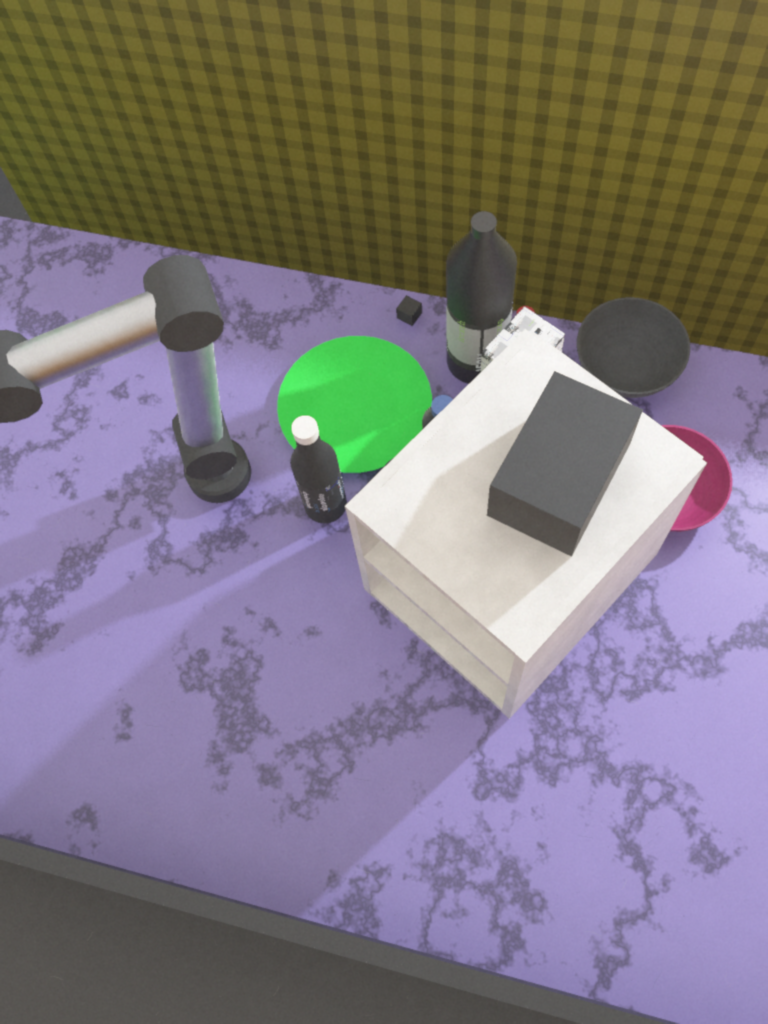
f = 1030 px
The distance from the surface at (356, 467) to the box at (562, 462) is 0.5 metres.
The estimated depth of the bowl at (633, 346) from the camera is 1.5 metres.
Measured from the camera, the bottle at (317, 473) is 1.3 metres away.
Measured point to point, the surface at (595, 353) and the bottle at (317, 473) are 0.5 metres apart.
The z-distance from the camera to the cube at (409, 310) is 1.5 metres.
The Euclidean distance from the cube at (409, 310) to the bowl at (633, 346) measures 0.3 metres.
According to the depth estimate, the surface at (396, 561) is 1.2 metres from the camera.
